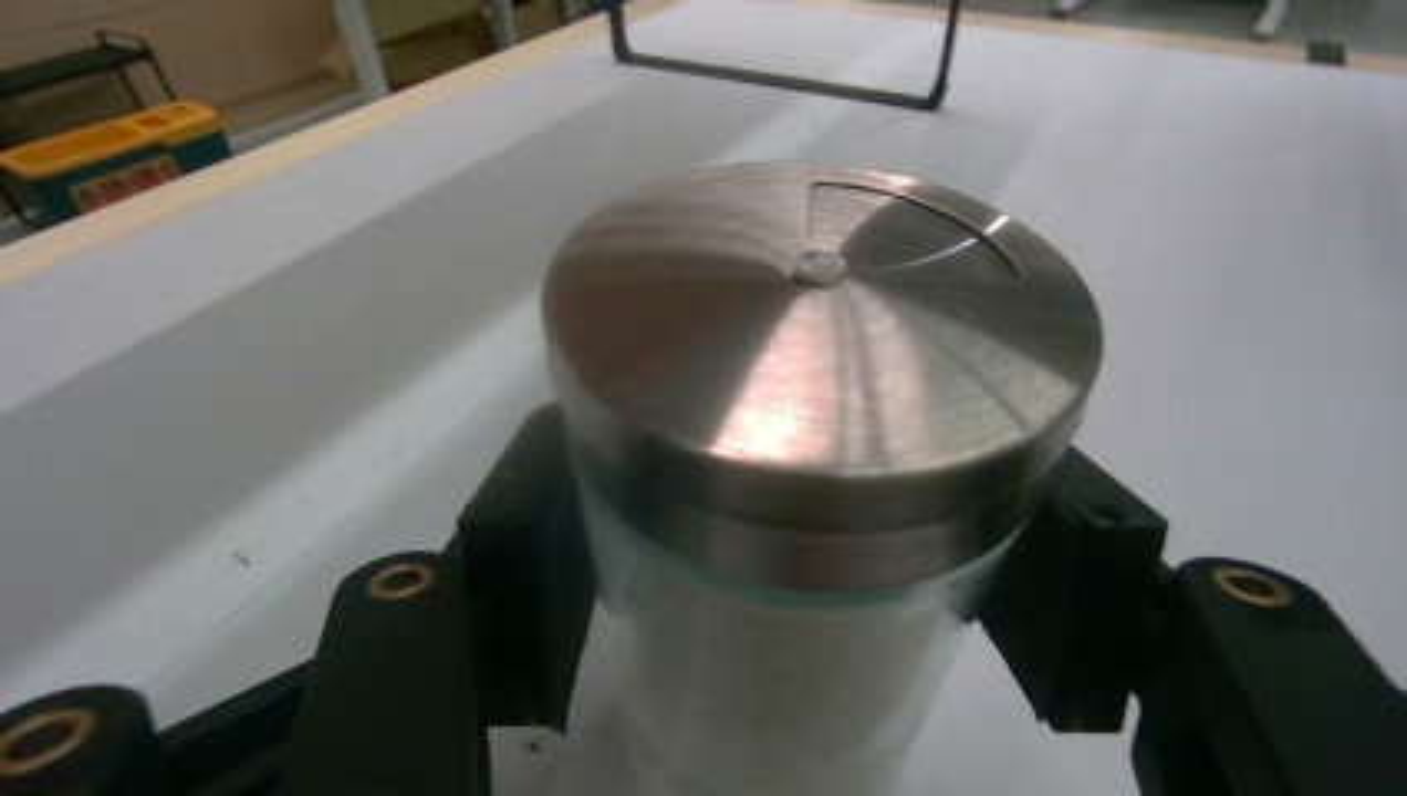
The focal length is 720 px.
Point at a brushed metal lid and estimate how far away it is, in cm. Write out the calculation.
Position in the image: (824, 333)
Edge pixels: (552, 376), (1093, 376)
Apparent size = 1093 - 552 = 541 px
Real size ≈ 4.7 cm
Depth = focal length · real size / apparent size = 720 · 4.7 / 541 = 6.3 cm
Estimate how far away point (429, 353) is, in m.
0.255
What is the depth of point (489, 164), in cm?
37.8
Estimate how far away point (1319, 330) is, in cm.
25.3
